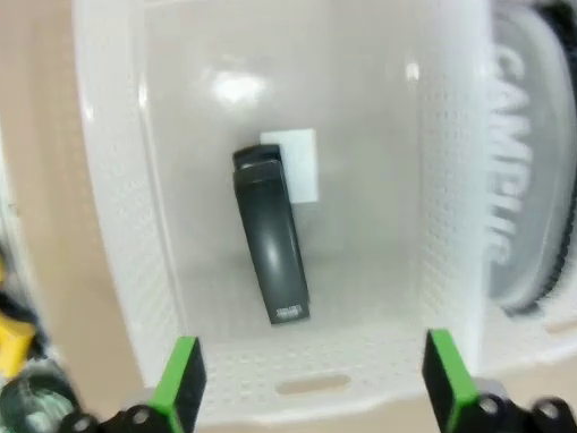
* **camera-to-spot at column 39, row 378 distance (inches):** 17.8
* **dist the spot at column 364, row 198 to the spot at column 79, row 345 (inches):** 10.3
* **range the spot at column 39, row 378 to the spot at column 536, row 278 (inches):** 22.4
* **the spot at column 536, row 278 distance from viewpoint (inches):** 8.6
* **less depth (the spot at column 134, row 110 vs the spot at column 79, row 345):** spot at column 134, row 110
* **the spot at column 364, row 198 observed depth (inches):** 11.4
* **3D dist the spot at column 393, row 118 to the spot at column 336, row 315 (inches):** 6.1
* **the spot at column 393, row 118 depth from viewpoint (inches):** 10.8
